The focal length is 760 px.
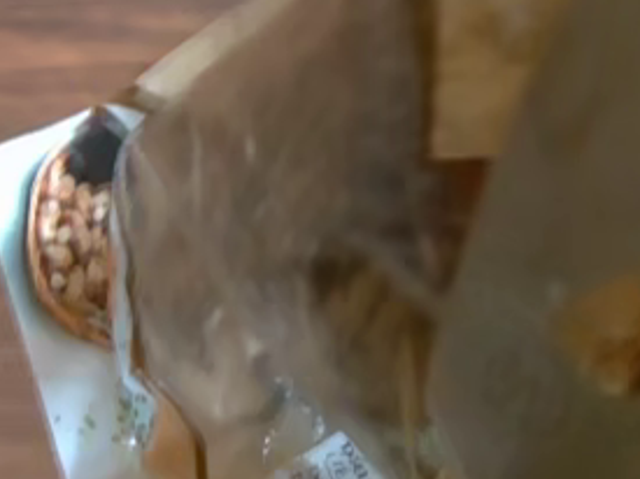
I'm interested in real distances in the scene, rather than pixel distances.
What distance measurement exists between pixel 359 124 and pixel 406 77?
1.7 centimetres

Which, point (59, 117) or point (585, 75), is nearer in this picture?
point (585, 75)

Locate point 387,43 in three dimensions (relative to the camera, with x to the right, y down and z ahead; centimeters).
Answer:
(1.8, -5.0, 19.5)

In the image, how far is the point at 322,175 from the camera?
0.201 metres

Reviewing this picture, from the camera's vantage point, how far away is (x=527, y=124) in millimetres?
190

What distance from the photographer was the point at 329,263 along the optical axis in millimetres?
201

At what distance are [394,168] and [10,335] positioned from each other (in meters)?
0.145

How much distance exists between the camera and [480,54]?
0.190 m

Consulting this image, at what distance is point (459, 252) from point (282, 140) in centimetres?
5.4

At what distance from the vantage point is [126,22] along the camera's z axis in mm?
222

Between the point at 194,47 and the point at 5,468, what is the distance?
168mm

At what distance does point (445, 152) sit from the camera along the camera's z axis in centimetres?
19.5

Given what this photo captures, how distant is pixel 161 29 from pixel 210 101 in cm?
2.5

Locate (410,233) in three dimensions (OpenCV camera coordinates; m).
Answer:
(0.024, -0.001, 0.196)

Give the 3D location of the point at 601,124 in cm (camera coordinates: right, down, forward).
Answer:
(7.1, -3.0, 18.4)

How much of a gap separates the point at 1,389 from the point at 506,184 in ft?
0.607

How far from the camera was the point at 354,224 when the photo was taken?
199 mm

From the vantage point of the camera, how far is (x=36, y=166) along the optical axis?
0.235m

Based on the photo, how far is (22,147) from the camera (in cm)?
24.0
